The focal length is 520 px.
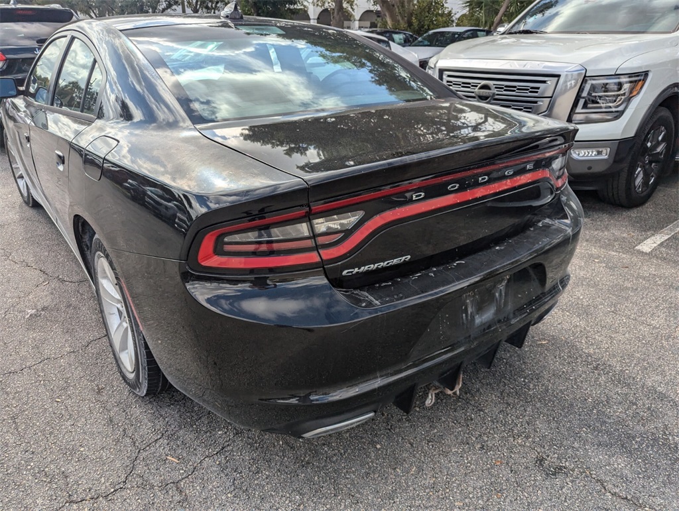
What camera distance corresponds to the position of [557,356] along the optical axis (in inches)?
105

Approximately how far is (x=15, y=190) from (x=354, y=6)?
92.1 ft

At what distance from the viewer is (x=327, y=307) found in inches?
60.6

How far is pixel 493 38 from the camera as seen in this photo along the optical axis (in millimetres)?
5461

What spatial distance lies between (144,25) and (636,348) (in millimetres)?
3014

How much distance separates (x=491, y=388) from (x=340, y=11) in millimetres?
21959

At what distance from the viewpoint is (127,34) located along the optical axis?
2424mm

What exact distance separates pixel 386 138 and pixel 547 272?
887 millimetres

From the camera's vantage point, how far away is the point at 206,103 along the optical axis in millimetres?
2102

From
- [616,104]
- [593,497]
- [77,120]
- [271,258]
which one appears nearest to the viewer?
[271,258]

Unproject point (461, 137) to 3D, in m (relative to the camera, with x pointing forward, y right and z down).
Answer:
(1.86, 0.44, -0.42)

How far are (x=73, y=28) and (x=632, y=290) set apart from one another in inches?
147

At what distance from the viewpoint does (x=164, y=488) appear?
1938 mm

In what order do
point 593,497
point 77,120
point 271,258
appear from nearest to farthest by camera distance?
point 271,258, point 593,497, point 77,120

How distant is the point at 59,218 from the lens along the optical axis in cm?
297

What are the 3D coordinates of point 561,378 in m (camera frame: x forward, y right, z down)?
(2.50, 1.08, 0.60)

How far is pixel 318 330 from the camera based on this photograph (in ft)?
5.00

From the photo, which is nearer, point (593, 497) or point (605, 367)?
point (593, 497)

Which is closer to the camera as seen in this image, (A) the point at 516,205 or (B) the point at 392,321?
(B) the point at 392,321

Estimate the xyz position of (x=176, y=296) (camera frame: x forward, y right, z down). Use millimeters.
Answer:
(1600, -504, 127)

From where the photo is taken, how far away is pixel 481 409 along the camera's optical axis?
90.7 inches

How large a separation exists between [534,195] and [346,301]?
1.00 m
